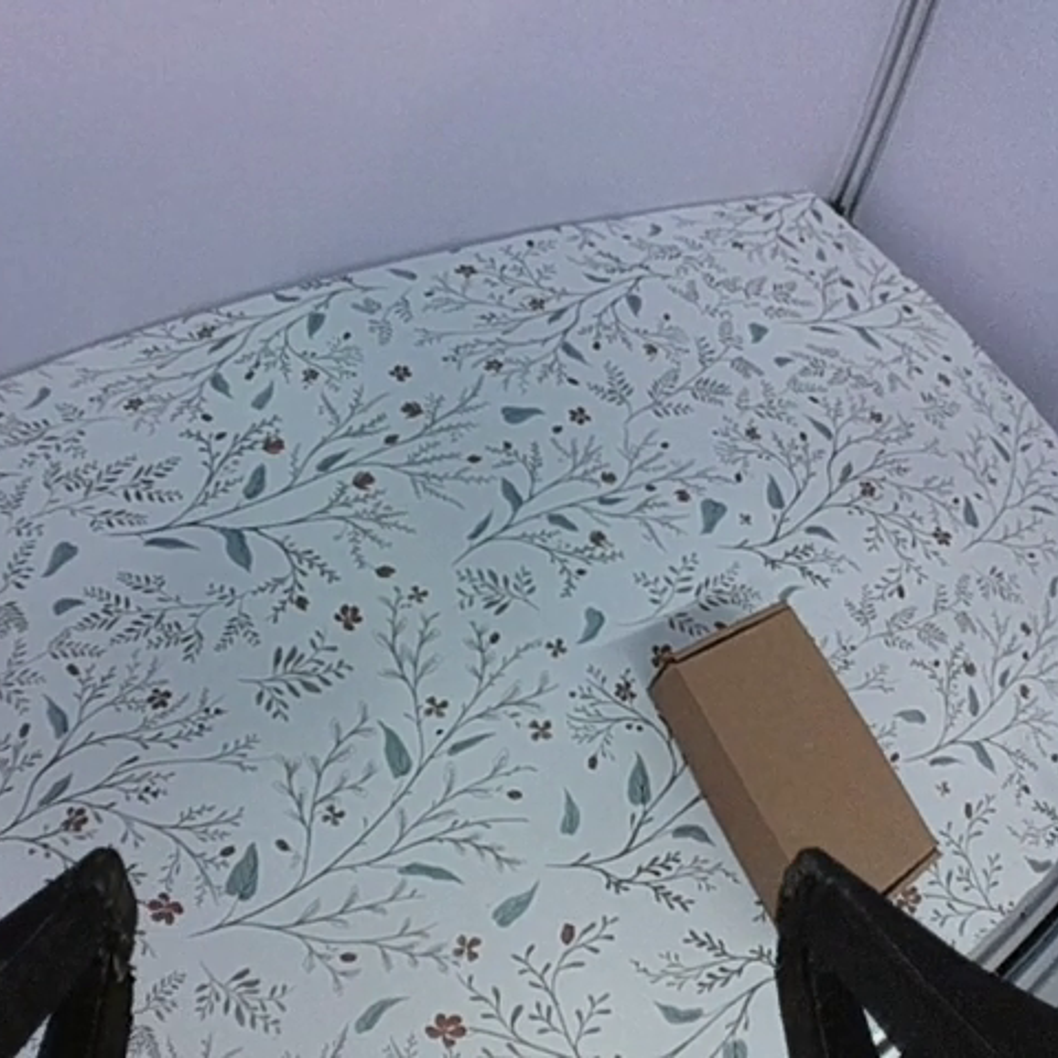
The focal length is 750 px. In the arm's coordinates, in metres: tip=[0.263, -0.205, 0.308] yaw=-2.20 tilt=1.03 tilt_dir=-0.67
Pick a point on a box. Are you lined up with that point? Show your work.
Box: at (792, 770)
Where the gripper would land, going straight down: (416, 950)
Error right in the image ≈ 0.198 m
Error up in the image ≈ 0.083 m
Image right, in the arm's axes = (cos(yaw), sin(yaw)) = (cos(-2.20), sin(-2.20)) = (-0.589, -0.808)
Image up, in the arm's axes = (-sin(yaw), cos(yaw)) = (0.808, -0.589)
Move = error right * image right + error up * image up = 0.198 * (-0.589, -0.808) + 0.083 * (0.808, -0.589) = (-0.050, -0.209) m
Goal = tip + move = (0.263, -0.205) + (-0.050, -0.209) = (0.213, -0.414) m
Length of the move = sqrt((-0.050)^2 + (-0.209)^2) = 0.215 m
Lined up (within 0.02 m)? 0.215 >= 0.02, so no
